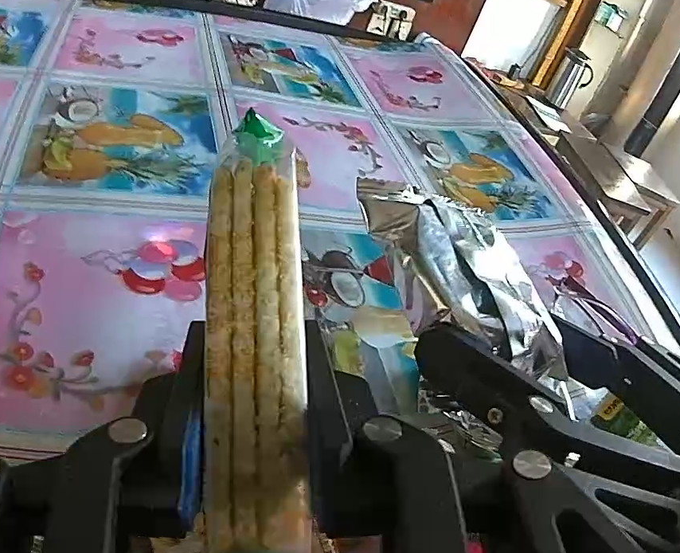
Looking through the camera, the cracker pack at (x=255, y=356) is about 10.4cm away.
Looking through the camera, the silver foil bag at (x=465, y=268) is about 16.4cm away.
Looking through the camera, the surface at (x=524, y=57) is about 211.2cm away.
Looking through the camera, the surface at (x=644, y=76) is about 229.1cm away.
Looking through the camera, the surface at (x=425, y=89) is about 50.7cm away.
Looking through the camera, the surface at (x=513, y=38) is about 200.6cm away.
